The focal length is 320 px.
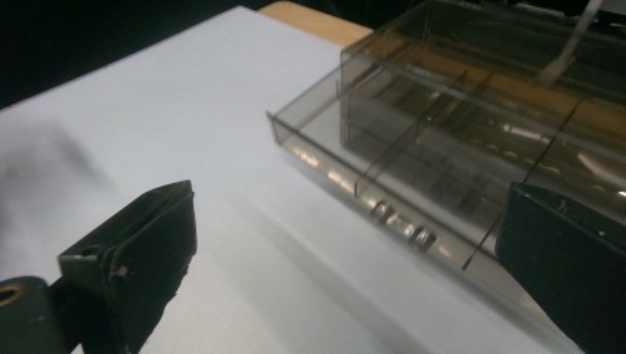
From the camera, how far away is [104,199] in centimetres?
29.9

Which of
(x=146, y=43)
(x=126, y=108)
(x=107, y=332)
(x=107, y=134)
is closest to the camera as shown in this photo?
(x=107, y=332)

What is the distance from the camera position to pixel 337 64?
423mm

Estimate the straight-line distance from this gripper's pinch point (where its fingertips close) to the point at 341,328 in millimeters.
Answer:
139

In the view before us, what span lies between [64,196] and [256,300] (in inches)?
8.71

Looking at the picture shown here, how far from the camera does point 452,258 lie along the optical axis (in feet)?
0.53

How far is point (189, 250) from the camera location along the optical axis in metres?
0.08

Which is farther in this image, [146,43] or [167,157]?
[146,43]

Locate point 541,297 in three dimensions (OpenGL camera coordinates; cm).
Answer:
(5.3, -2.8, -7.4)

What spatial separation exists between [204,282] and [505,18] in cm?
33.0

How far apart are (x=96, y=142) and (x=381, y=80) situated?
31.3 centimetres

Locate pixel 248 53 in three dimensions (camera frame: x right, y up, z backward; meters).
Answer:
(-0.090, 0.174, -0.454)

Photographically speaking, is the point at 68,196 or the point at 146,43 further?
the point at 146,43

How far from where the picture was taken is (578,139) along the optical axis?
0.17m

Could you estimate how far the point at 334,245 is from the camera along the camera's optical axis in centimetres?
25.4

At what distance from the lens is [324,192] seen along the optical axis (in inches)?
11.36

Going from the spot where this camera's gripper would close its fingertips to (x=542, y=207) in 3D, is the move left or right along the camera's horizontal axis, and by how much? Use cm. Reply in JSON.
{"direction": "right", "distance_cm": 4.3}

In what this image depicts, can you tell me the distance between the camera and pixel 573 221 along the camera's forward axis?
2.61 inches

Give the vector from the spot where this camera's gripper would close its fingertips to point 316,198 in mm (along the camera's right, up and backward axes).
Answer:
(-5, -13, -172)

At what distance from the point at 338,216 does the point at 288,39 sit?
317mm

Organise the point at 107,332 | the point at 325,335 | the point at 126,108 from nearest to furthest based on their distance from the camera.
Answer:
the point at 107,332, the point at 325,335, the point at 126,108

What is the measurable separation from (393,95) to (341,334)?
6.61 inches

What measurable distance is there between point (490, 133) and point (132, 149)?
33.6cm

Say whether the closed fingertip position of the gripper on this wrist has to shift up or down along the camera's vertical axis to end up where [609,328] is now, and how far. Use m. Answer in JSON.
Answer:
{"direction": "down", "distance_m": 0.022}

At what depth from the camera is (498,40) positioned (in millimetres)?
283

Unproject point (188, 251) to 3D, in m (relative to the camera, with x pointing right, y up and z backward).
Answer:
(-0.031, -0.019, -0.081)

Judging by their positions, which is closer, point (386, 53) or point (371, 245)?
point (371, 245)
